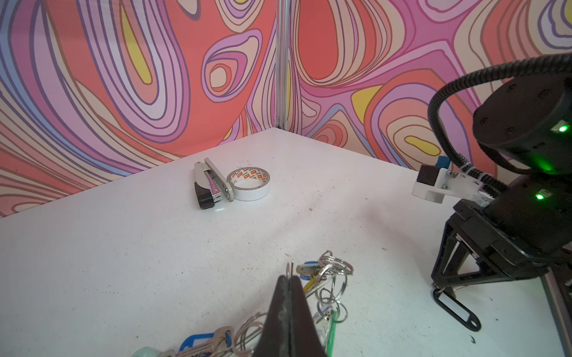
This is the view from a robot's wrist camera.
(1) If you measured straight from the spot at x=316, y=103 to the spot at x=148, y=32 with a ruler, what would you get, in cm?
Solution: About 50.9 centimetres.
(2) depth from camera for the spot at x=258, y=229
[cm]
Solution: About 33.6 centimetres.
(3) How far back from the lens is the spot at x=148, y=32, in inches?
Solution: About 17.6 inches.
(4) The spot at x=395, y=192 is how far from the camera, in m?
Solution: About 0.443 metres.
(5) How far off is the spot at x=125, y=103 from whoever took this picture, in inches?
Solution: About 17.8 inches.
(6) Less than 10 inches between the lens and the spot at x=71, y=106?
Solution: No.
